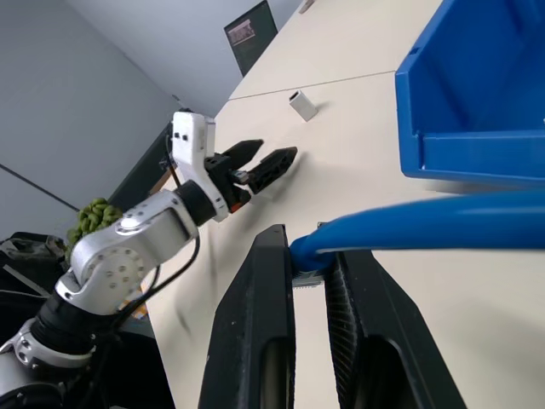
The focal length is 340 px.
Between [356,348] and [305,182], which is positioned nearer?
[356,348]

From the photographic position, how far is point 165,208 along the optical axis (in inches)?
12.36

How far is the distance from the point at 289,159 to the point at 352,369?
326 millimetres

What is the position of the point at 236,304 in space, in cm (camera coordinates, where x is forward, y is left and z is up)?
(6.6, 0.6, -2.0)

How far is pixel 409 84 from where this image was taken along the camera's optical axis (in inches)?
7.71

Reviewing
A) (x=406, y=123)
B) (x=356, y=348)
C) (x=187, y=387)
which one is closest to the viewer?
(x=356, y=348)

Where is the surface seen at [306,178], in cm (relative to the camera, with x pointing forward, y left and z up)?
(37.4, -4.3, 3.0)

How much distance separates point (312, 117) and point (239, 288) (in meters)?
0.401

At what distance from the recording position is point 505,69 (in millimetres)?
246

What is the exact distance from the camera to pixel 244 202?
36.9 cm

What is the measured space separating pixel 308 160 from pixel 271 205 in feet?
0.226

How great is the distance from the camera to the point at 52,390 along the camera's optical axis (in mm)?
293

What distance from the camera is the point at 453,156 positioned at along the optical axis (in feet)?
0.586

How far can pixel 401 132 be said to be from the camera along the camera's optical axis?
204mm

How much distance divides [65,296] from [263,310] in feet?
0.951

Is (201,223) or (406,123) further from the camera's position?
(201,223)

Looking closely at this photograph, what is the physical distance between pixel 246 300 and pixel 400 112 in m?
0.178

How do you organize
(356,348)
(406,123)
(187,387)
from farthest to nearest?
(187,387) > (406,123) > (356,348)

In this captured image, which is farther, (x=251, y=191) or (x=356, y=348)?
(x=251, y=191)

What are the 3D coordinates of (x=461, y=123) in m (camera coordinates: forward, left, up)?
(0.225, -0.132, 0.056)

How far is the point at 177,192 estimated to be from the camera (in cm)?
33.6

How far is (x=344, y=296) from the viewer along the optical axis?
0.068 meters

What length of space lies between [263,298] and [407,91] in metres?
0.179
